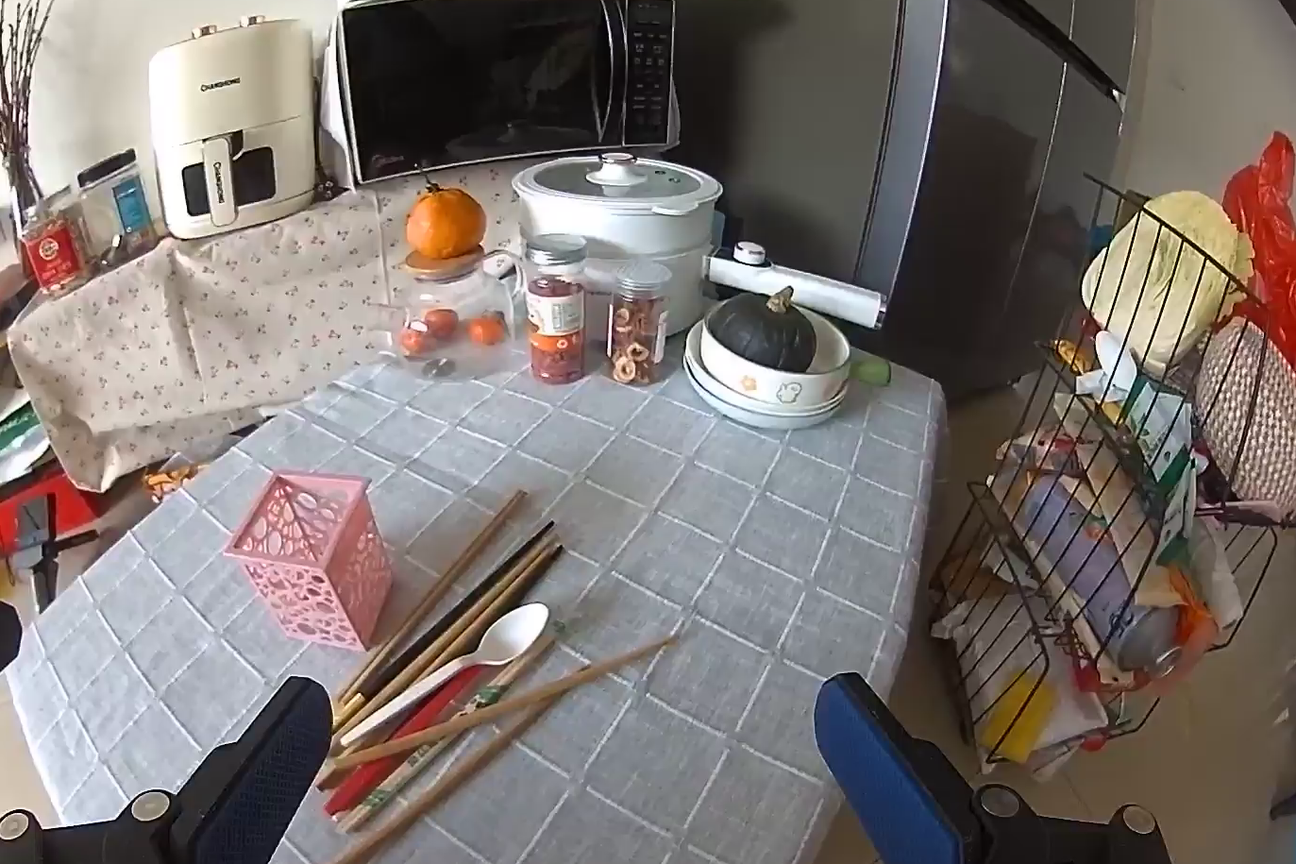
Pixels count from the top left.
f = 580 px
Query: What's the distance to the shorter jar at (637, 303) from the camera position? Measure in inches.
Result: 20.9 in
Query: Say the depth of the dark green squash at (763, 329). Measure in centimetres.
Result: 48.3 cm
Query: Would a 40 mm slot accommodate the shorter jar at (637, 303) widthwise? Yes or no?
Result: no
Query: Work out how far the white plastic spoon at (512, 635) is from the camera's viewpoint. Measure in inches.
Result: 14.8 in
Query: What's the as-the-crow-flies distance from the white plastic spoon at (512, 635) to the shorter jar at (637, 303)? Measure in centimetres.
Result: 33.7 cm
